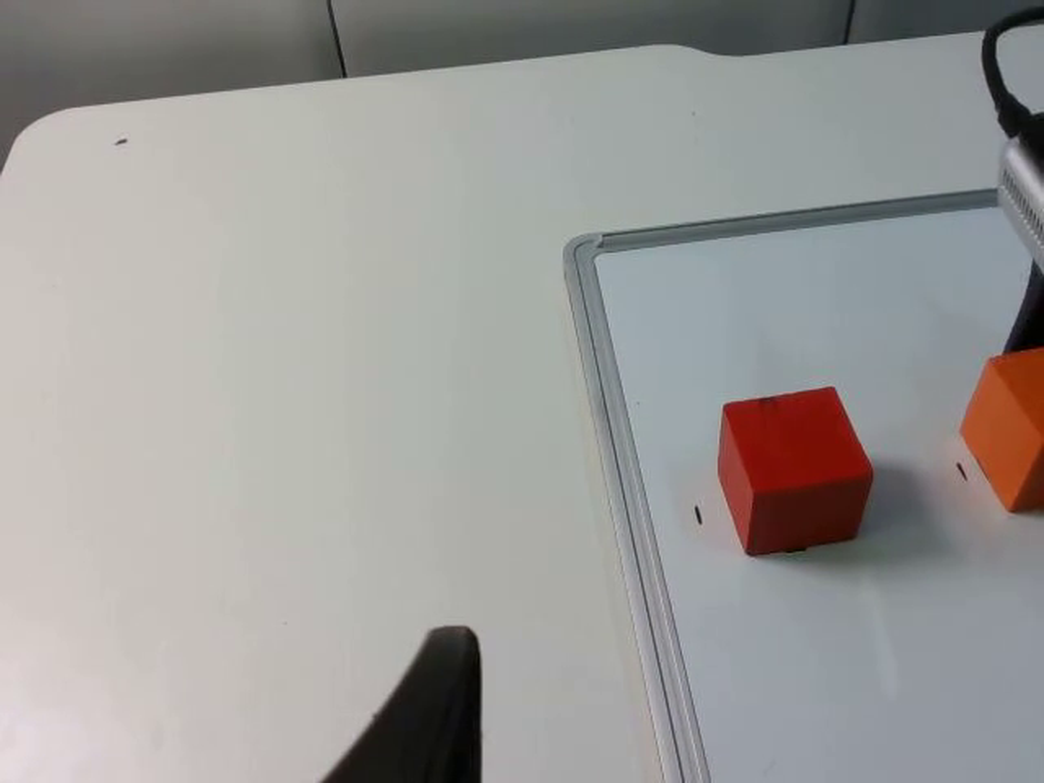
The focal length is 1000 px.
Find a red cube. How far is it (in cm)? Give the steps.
Location: (793, 472)
Edges: (783, 395), (807, 548)
Apparent size = sqrt((807 - 783)^2 + (548 - 395)^2) = 155 px
Real size: about 6.9 cm
Distance = focal length * real size / apparent size = 1000 * 6.9 / 155 = 44.5 cm
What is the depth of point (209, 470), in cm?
50.1
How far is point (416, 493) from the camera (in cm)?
48.5
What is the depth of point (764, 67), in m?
0.726
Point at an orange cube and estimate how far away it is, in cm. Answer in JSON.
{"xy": [1008, 428], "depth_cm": 44.2}
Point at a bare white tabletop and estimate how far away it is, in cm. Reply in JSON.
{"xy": [294, 408], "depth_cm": 52.6}
